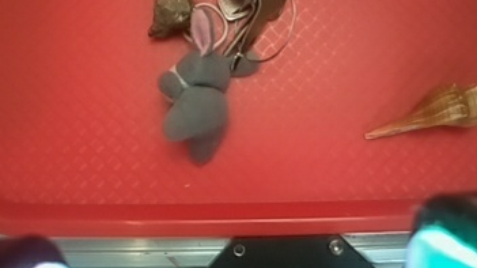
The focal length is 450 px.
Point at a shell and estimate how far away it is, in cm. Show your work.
Location: (442, 110)
Edge pixels: (432, 93), (436, 126)
Span in pixels = sqrt((436 - 432)^2 + (126 - 93)^2) = 33 px
True span: about 2.2 cm
Distance = focal length * true span / span in pixels = 450 * 2.2 / 33 = 30.0 cm
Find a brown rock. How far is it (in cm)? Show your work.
Location: (170, 6)
Edge pixels: (154, 4), (192, 10)
Span in pixels = sqrt((192 - 154)^2 + (10 - 4)^2) = 38 px
True span: about 2.3 cm
Distance = focal length * true span / span in pixels = 450 * 2.3 / 38 = 27.2 cm
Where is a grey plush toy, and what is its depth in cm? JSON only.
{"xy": [200, 95], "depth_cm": 26.1}
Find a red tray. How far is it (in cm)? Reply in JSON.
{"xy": [41, 44], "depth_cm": 29.4}
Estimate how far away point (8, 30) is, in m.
0.295
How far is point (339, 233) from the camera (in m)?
0.275
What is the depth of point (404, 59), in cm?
29.7
